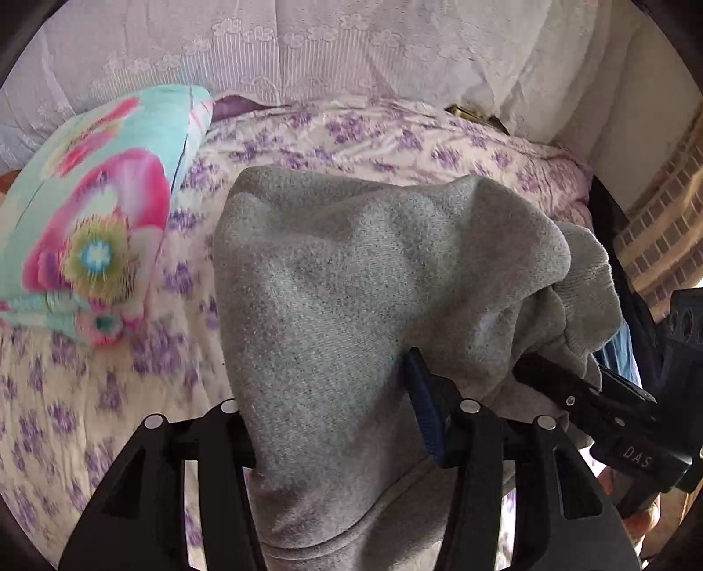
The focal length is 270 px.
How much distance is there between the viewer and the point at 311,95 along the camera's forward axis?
407 mm

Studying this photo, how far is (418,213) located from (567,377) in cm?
11.0

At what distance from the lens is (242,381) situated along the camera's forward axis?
8.0 centimetres

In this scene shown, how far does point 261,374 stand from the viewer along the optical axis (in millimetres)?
81

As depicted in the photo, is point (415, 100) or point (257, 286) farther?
point (415, 100)

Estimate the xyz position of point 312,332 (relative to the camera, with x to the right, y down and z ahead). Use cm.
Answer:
(-1.3, 1.5, 9.0)

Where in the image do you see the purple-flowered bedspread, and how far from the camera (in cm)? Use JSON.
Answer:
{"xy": [395, 136], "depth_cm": 41.2}

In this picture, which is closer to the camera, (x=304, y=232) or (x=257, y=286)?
(x=257, y=286)

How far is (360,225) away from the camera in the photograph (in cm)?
10.2

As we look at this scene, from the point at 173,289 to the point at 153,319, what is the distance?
0.044 meters

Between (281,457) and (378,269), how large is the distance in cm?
7.6

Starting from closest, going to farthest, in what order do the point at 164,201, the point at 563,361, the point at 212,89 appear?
the point at 563,361 → the point at 164,201 → the point at 212,89

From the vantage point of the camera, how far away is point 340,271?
98 millimetres

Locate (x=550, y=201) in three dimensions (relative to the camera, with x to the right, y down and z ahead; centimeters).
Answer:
(47.9, -20.7, 48.8)

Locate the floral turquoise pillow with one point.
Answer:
[96,197]

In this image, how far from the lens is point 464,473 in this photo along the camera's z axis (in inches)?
1.96

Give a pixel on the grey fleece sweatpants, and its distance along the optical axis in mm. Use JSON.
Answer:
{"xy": [351, 281], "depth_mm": 99}

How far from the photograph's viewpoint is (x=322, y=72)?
14.50 inches

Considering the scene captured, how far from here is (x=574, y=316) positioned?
107mm

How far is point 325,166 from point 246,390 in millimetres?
389
